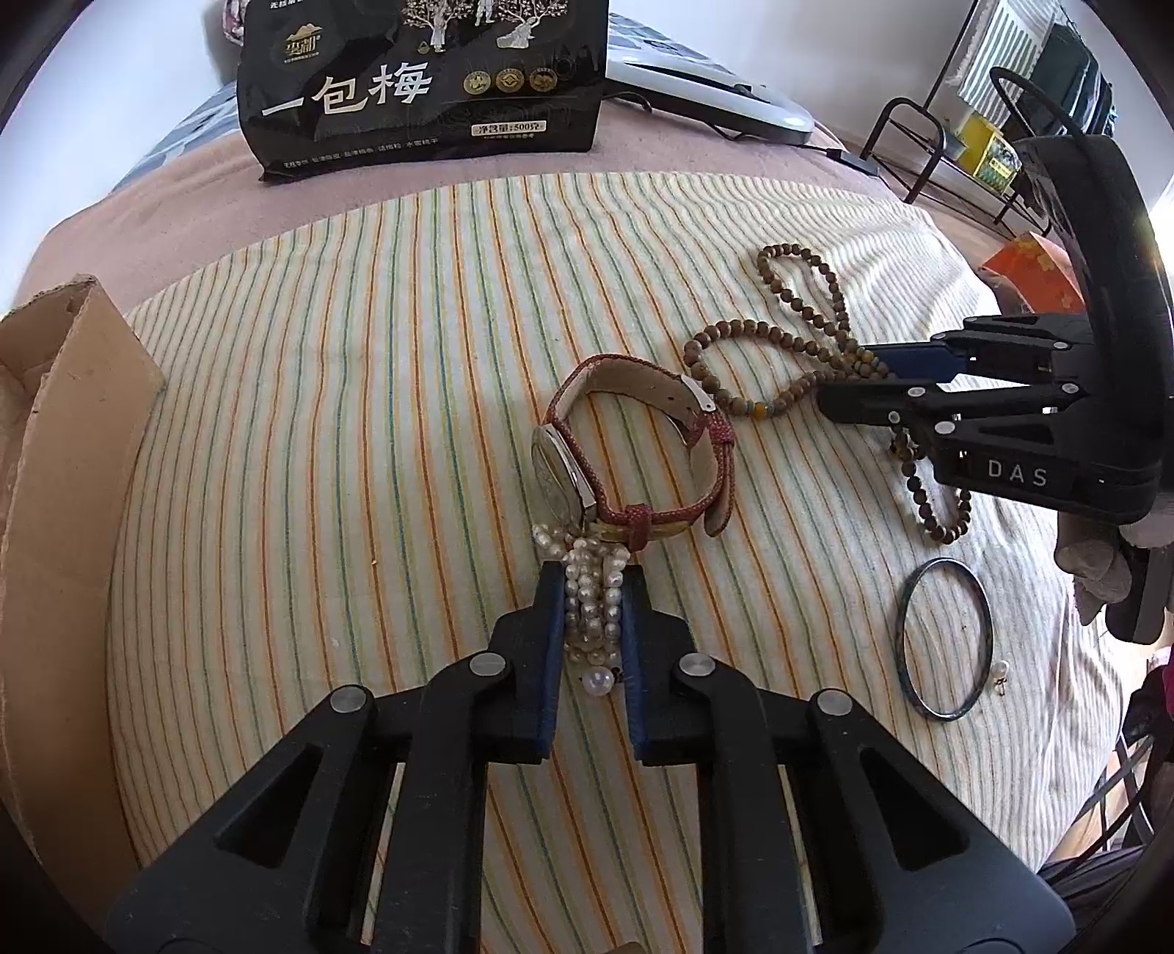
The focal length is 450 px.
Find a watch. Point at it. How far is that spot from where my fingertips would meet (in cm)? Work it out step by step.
Where the fingertips would meet: pixel (587, 581), depth ≈ 13.1 cm
Watch: pixel (569, 481), depth ≈ 11.7 cm
Ahead = object depth - fingertip depth = 11.7 - 13.1 = -1.4 cm
Right of the fingertips ≈ -0.5 cm
Down from the fingertips ≈ -3.0 cm
Straight-line distance = sqrt(ahead^2 + right^2 + down^2) = sqrt((-1.4)^2 + (-0.5)^2 + (-3.0)^2) = 3.3 cm
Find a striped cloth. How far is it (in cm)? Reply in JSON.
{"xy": [336, 501], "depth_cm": 12.3}
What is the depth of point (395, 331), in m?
0.154
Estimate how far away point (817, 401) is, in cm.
16.6
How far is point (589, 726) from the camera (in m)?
0.106
